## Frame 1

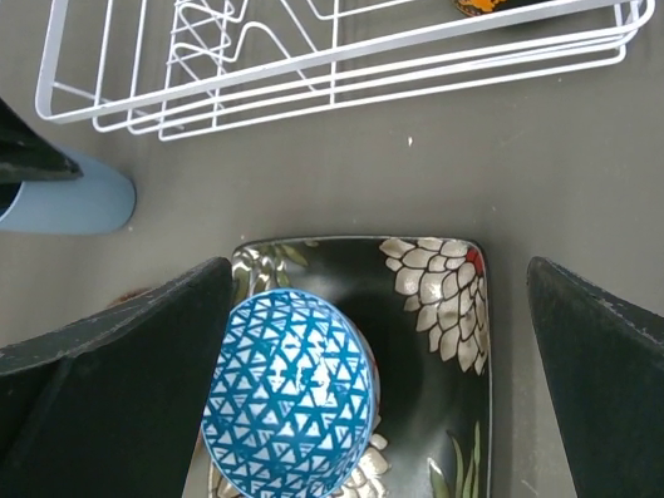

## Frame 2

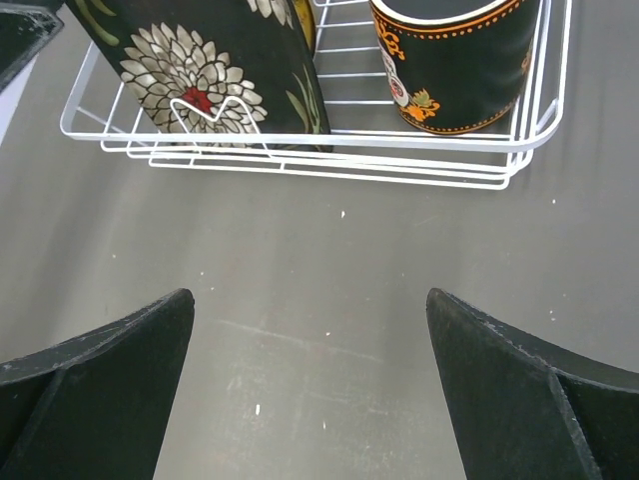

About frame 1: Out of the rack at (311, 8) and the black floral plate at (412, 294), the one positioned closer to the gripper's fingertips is the black floral plate.
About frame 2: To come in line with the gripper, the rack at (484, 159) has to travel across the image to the left.
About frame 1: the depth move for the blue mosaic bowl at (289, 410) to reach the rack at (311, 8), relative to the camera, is farther
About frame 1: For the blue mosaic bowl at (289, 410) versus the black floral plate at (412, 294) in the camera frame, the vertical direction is down.
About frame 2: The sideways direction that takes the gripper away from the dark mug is left.
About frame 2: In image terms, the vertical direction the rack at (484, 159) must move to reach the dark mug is up.
